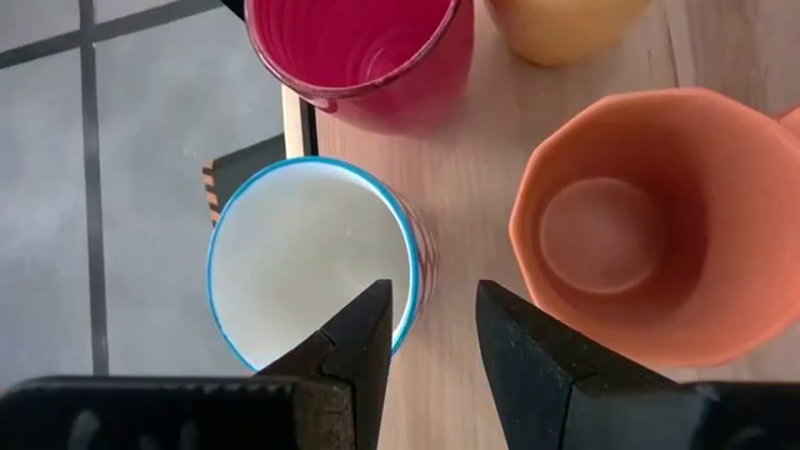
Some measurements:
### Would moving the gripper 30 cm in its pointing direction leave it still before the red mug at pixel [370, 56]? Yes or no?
No.

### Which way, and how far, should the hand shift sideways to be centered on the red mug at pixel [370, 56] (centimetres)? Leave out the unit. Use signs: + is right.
-2.8

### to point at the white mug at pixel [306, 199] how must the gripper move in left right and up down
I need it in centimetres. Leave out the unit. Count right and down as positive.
-4.4, -1.6

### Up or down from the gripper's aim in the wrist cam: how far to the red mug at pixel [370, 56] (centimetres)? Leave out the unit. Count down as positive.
-6.8

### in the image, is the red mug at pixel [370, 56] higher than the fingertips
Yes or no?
Yes.

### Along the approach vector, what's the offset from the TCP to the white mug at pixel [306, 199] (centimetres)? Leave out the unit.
4.1

